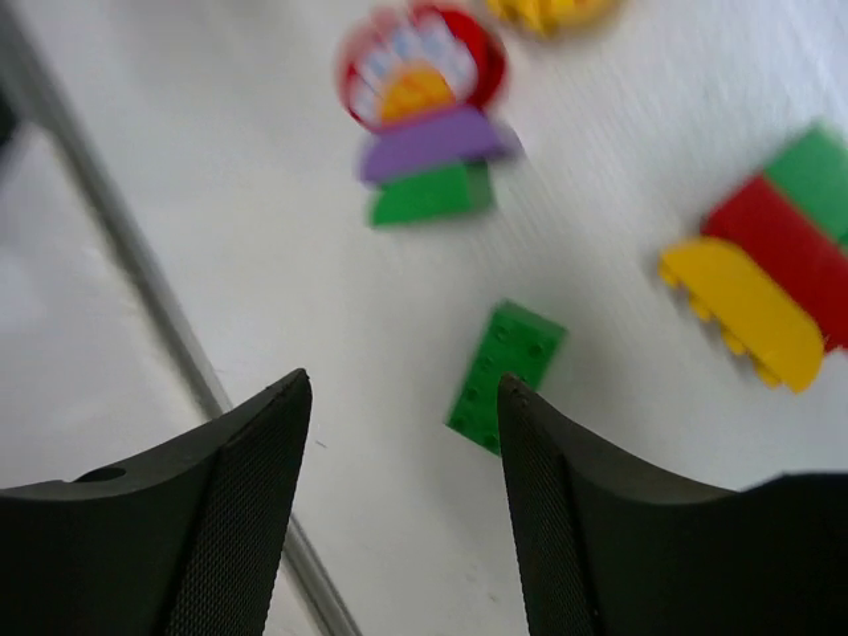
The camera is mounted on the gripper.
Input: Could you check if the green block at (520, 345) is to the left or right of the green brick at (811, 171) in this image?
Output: Left.
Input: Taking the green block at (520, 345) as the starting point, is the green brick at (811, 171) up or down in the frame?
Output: Up.
